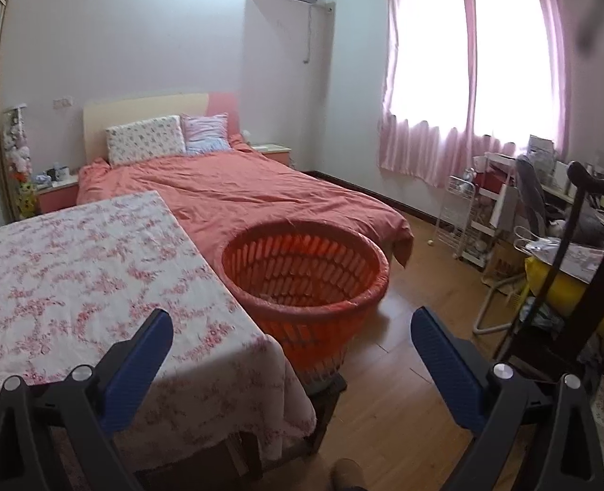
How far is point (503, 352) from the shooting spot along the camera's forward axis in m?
1.00

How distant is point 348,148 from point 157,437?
3.23 metres

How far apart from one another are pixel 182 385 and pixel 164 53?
9.208 ft

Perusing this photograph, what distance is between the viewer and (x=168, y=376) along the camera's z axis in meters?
0.23

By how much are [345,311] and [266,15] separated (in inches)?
128.07

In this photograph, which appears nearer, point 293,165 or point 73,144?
point 73,144

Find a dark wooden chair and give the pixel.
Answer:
[602,264]

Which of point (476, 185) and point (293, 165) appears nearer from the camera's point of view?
point (476, 185)

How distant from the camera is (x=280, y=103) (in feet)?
9.71

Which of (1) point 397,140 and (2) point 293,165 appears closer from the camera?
(1) point 397,140

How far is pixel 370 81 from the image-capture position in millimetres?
2624

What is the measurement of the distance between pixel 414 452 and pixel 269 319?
0.84m

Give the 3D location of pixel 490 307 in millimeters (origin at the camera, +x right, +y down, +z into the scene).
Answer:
(1111, 378, 1426)

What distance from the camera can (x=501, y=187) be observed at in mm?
1509

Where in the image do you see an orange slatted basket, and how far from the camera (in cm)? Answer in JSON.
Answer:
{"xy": [304, 269], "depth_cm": 61.2}

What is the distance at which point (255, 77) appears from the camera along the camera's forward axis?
2654mm

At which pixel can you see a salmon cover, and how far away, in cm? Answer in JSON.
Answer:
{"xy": [248, 193], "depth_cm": 147.2}

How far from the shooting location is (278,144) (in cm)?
317.7

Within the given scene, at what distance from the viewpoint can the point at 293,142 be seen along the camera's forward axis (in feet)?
10.77

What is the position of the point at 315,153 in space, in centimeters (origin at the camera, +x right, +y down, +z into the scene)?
(17.1, -115.7, 353.6)
